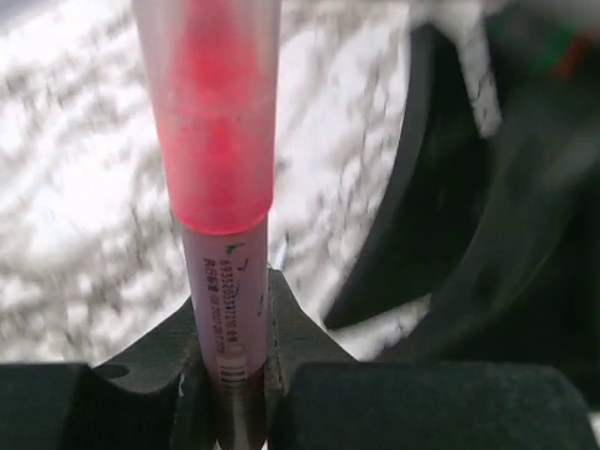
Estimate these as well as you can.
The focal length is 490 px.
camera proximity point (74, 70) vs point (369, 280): point (369, 280)
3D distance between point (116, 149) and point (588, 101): 16 inches
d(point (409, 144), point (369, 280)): 2 inches
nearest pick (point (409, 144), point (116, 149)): point (409, 144)
